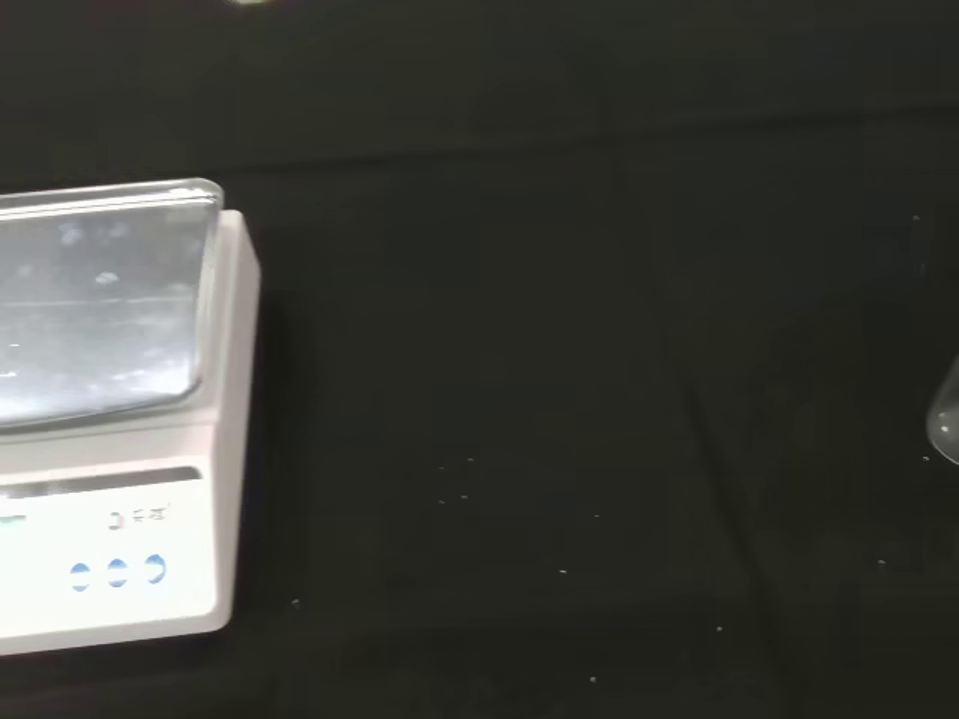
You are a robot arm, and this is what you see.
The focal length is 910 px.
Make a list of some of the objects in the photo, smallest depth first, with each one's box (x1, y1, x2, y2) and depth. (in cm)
- white digital scale: [0, 180, 259, 655]; 45.1 cm
- clear glass container: [0, 180, 222, 428]; 46.1 cm

